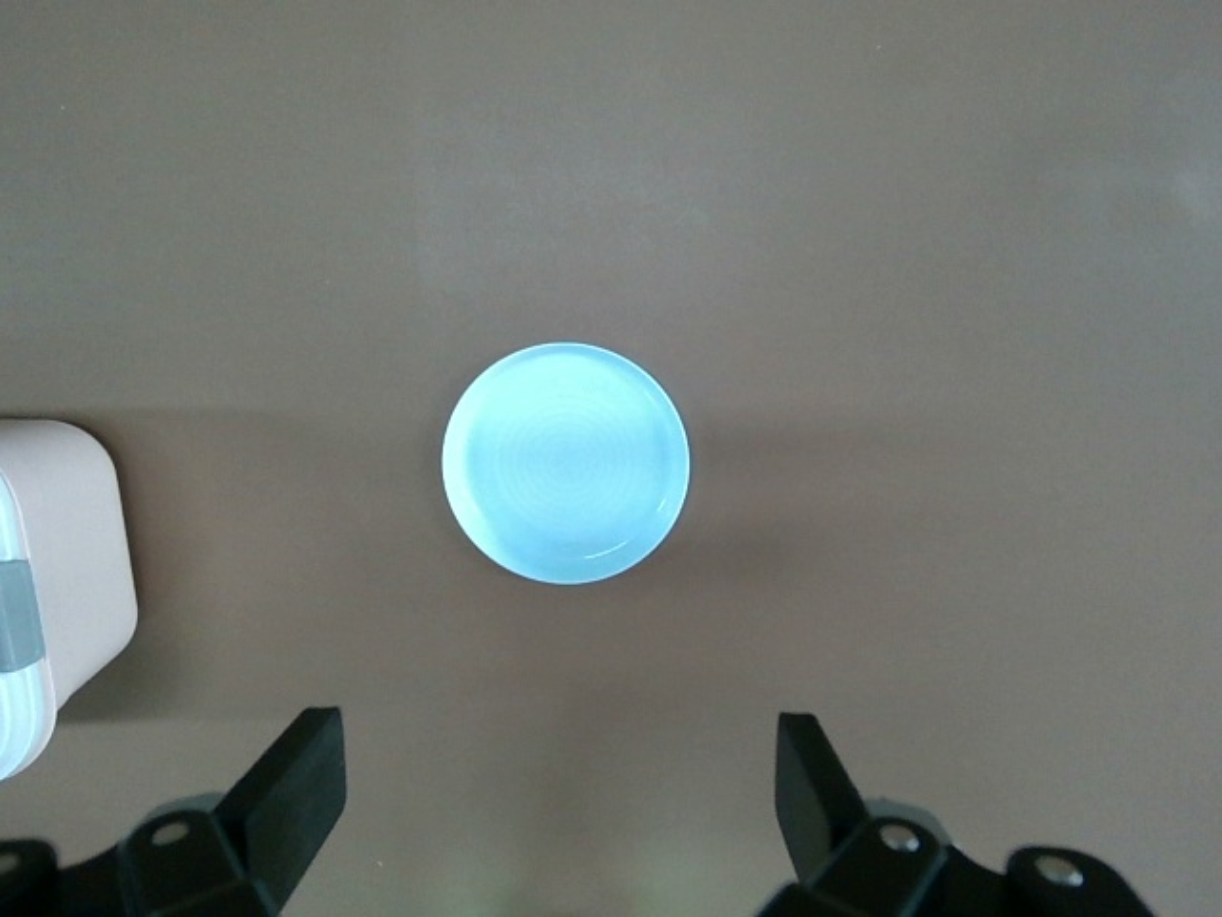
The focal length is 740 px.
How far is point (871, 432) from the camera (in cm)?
56.6
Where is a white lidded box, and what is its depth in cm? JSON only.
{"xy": [58, 554], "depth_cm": 47.0}
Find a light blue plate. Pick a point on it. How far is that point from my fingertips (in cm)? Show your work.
Where the fingertips would meet: at (567, 731), depth ≈ 16.4 cm
Light blue plate: at (566, 463), depth ≈ 56.5 cm
Forward = object depth - fingertip depth = 56.5 - 16.4 = 40.1 cm
Right of the fingertips ≈ -2.7 cm
Down from the fingertips ≈ -5.9 cm
Straight-line distance = √(forward² + right² + down²) = √(40.1² + (-2.7)² + (-5.9)²) = 40.6 cm
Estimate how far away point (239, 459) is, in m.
0.566
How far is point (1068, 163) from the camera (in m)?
0.528
